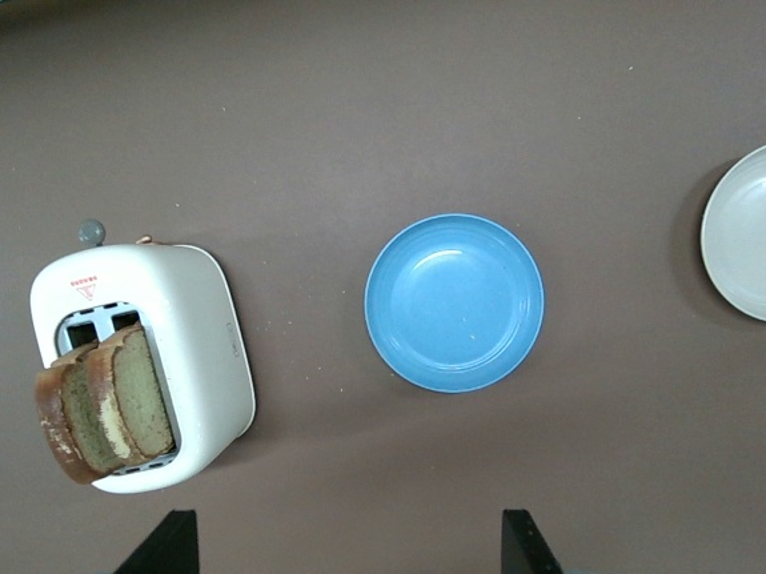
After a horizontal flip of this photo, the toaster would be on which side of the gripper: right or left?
right
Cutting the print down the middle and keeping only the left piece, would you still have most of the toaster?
yes
